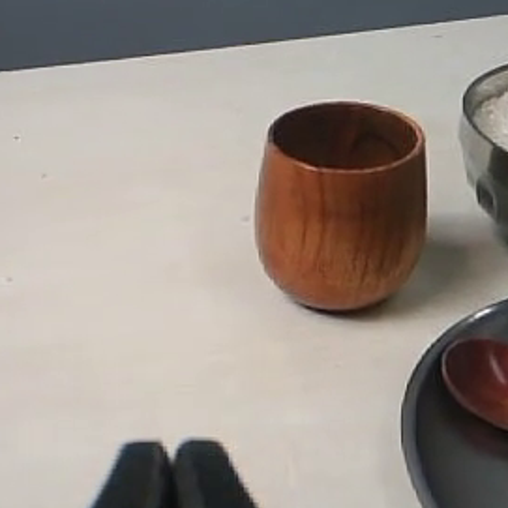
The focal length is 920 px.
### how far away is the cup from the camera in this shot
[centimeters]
37.0 cm

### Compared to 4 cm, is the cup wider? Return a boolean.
True

